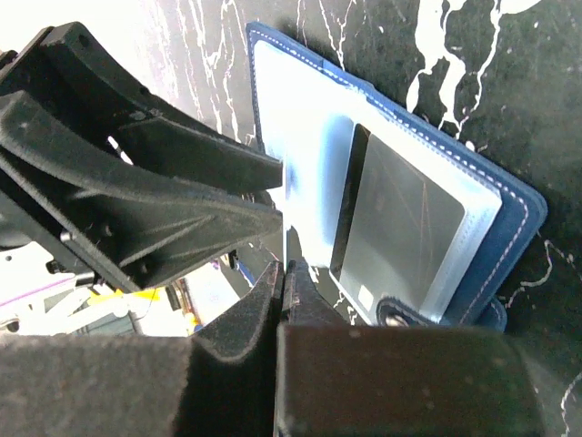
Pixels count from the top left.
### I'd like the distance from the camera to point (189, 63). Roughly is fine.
The camera is 32 cm from point (189, 63).

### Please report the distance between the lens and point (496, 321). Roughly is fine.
Maybe 12 cm.

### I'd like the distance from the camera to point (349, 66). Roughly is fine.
It's 15 cm away.

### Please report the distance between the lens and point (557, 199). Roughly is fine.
I'd say 10 cm.

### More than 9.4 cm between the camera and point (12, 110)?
yes

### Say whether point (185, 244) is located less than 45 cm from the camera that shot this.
yes

